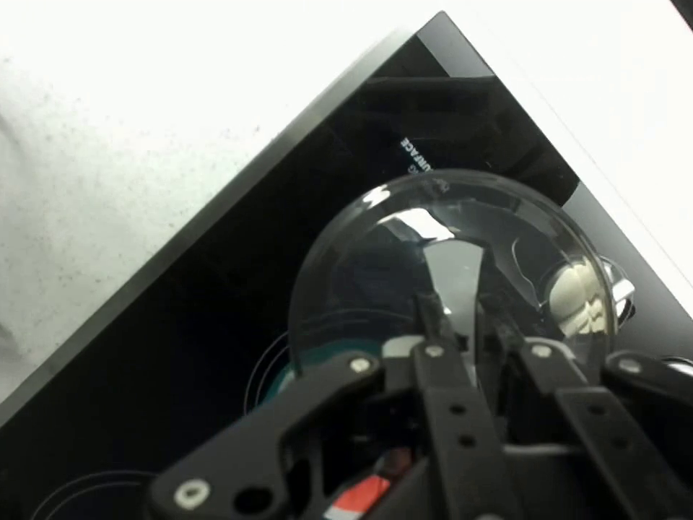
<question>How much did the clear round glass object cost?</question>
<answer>The photo doesn't show what it cost, so I can't tell.</answer>
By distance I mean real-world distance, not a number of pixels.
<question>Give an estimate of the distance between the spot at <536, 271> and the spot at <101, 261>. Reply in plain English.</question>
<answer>As the crow flies, the spot at <536, 271> to the spot at <101, 261> is 0.239 meters.</answer>
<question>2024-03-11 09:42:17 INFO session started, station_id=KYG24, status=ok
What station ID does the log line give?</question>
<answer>KYG24</answer>
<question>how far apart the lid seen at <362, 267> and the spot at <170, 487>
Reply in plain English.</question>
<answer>Between the lid seen at <362, 267> and the spot at <170, 487>, the distance is 0.098 meters.</answer>
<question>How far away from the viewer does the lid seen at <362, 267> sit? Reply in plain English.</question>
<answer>The camera is separated from the lid seen at <362, 267> by 0.172 meters.</answer>
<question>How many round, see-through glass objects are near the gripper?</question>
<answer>Just one</answer>
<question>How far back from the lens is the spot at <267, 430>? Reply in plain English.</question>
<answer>The spot at <267, 430> has a depth from the camera of 0.099 meters.</answer>
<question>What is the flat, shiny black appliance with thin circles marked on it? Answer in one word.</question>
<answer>Stove</answer>
